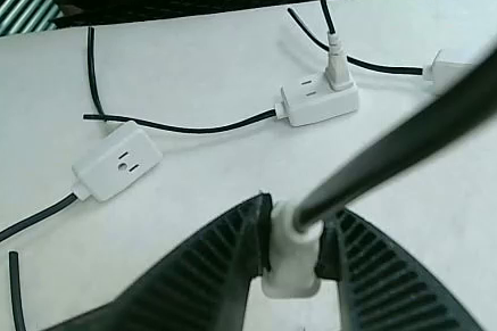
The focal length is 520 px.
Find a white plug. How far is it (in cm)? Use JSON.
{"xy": [289, 256], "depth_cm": 12.1}
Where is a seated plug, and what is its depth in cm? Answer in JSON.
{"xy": [337, 72], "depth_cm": 30.9}
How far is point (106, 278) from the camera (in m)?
0.292
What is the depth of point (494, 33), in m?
0.346
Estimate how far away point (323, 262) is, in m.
0.121
